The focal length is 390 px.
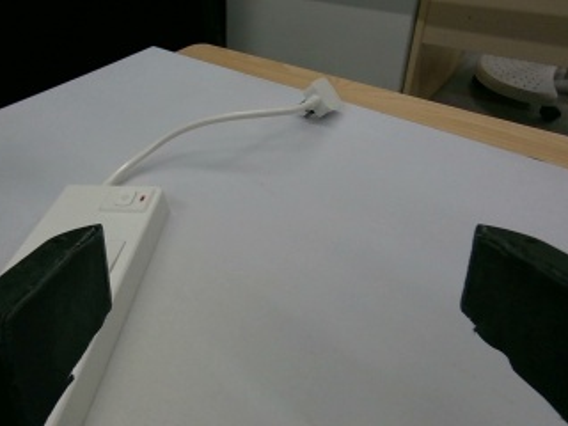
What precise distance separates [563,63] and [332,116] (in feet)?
3.819

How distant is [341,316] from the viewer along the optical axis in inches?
9.56

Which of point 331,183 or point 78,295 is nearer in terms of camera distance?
point 78,295

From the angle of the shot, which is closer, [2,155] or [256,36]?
[2,155]

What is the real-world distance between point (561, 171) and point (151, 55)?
0.544 metres

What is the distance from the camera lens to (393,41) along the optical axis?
4.535 feet

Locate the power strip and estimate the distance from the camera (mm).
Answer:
(125, 224), 271 mm

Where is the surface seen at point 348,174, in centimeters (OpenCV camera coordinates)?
(5.6, -3.4, 34.9)

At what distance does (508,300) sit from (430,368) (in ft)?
0.512

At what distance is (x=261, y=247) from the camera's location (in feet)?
0.940

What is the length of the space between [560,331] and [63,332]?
0.299ft

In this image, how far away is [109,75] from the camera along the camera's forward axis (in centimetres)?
53.3

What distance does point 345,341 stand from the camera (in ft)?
0.758

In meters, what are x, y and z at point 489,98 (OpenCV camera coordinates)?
(0.853, -0.480, 1.690)

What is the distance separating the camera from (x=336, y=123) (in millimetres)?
417

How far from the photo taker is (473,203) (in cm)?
32.0

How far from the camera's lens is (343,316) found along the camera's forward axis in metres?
0.243
